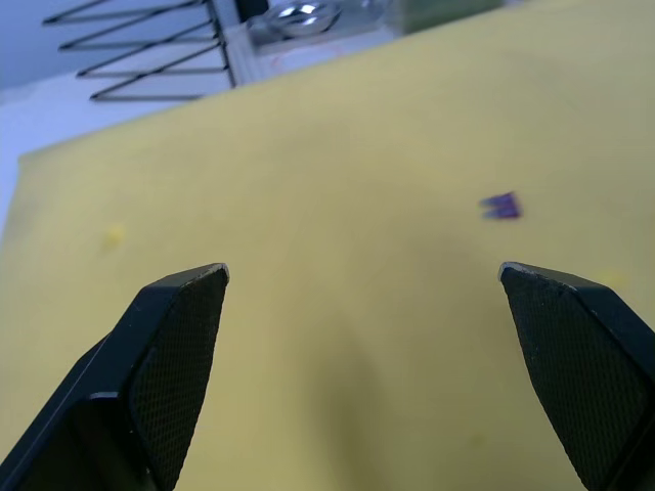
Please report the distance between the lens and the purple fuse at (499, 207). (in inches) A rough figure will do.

9 in

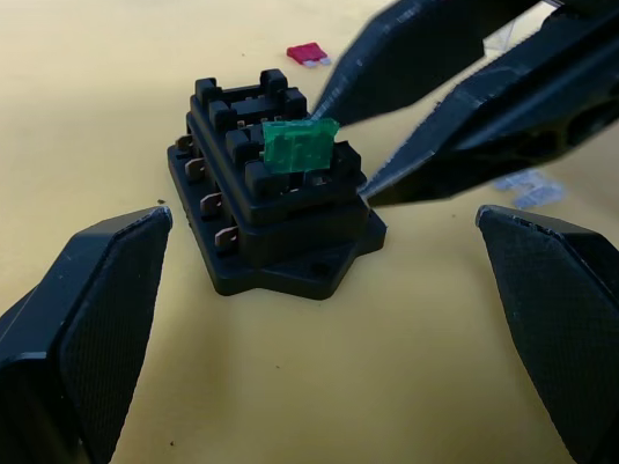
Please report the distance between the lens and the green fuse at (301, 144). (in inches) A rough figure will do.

4 in

